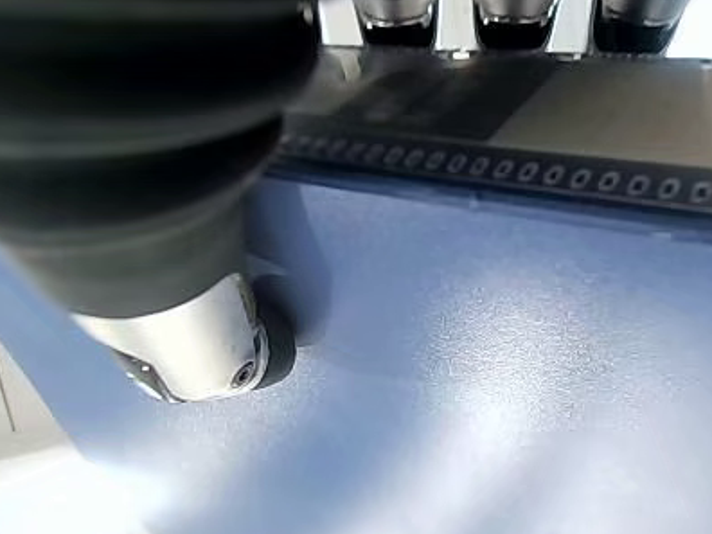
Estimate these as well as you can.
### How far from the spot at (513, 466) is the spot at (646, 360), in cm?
About 4.7cm, straight-line.

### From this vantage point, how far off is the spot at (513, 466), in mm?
Looks like 129mm.

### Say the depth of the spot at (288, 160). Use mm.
91mm.

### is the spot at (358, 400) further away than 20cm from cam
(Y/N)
N

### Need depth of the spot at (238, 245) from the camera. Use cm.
9.2cm from the camera.

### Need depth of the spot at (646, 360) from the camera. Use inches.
It's about 3.8in away.

